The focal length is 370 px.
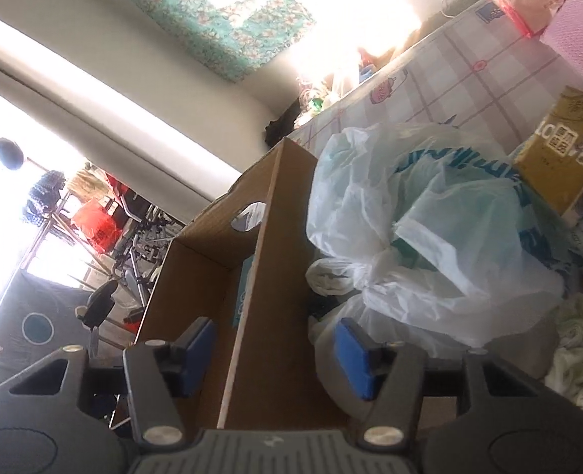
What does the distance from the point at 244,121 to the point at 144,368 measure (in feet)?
6.596

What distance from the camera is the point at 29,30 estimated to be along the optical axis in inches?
48.40

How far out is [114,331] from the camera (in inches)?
93.56

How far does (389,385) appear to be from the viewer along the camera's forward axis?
7.3 cm

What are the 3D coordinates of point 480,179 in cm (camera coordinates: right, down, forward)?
(11.7, -3.5, 20.8)

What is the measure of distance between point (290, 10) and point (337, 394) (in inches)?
72.09

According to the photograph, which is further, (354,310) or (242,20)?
(242,20)

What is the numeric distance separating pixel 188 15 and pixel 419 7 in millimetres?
1175

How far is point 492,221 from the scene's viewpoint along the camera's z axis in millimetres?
187

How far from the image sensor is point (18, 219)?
2.160 meters

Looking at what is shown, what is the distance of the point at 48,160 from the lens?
8.049 ft

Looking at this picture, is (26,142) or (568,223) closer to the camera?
(568,223)

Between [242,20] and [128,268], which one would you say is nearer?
[242,20]

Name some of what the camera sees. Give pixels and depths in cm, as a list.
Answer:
- bag (433, 244): 19.1 cm
- box wall (258, 294): 28.7 cm
- gold tissue pack (574, 158): 17.3 cm

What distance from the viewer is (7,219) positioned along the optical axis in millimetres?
2187

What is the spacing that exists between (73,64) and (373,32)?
144.8 centimetres

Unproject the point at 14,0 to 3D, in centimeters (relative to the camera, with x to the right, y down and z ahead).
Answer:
(-136.9, -119.9, 119.9)

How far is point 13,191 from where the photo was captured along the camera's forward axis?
218.7 cm
